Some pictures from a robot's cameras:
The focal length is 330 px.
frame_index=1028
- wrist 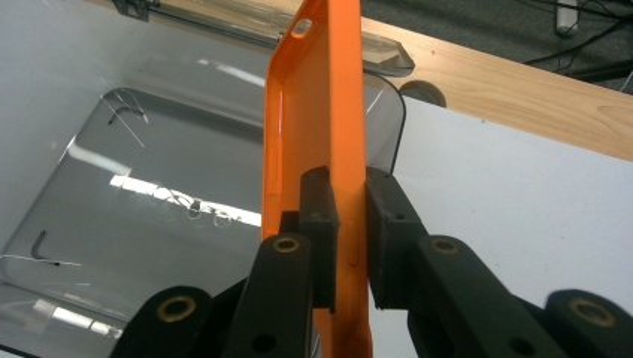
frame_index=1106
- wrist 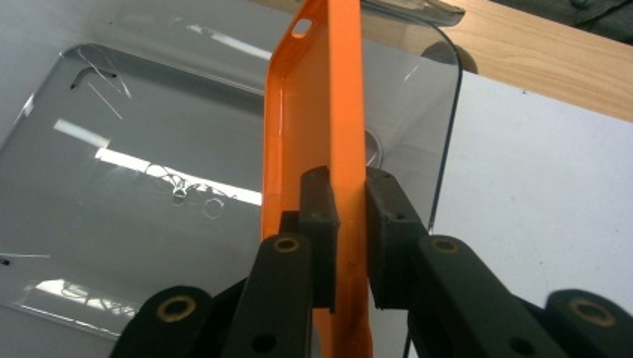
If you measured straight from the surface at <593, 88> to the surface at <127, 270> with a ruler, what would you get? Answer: Somewhere around 38.6 cm.
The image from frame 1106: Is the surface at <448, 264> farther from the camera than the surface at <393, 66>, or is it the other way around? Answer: The surface at <393, 66>.
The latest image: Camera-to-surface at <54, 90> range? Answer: Its depth is about 20.8 cm.
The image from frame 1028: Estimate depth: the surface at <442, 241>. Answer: Roughly 7.1 cm.
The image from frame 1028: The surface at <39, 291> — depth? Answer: Somewhere near 21.5 cm.
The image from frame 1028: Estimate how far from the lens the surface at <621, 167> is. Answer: About 29.1 cm.
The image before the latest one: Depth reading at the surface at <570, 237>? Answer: Depth: 26.3 cm.
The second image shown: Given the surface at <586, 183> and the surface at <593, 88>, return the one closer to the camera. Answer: Going with the surface at <586, 183>.
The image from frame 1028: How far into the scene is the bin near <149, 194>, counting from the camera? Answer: The bin near <149, 194> sits about 24.3 cm away.
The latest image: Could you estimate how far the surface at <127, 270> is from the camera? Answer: Estimated at 18.3 cm.
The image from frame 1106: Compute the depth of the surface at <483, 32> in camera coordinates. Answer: About 28.7 cm from the camera.
